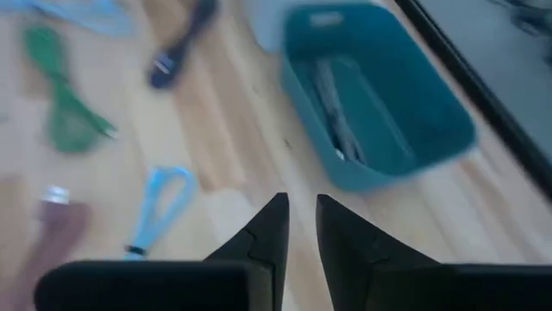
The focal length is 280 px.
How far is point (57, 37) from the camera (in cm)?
33.3
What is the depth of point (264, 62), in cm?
37.1
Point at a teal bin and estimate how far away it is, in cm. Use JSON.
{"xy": [379, 121], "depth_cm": 34.8}
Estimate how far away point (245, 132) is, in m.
0.315
